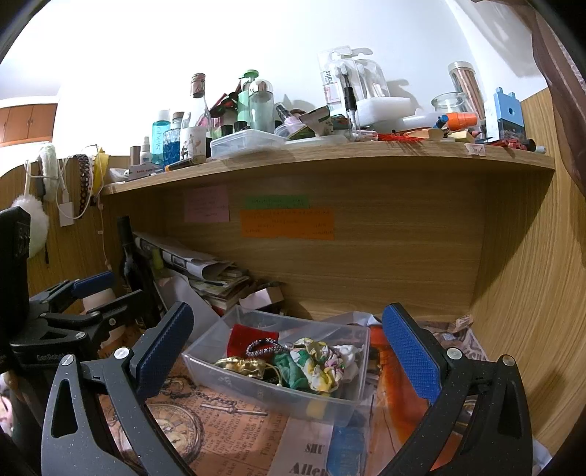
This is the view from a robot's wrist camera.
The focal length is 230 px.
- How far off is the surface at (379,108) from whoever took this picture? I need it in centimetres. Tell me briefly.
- Close to 20.4cm.
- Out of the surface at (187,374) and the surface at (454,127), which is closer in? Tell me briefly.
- Pretty sure it's the surface at (454,127).
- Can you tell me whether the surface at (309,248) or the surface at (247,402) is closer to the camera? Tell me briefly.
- The surface at (247,402), by the look of it.
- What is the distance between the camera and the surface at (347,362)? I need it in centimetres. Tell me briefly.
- It's about 30.4cm away.
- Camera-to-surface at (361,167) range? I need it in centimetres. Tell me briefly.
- 28.1cm from the camera.
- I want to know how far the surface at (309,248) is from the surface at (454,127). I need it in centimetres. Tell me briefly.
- I get 34.9cm.
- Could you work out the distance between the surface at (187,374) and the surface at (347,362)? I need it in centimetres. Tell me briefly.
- Close to 27.9cm.
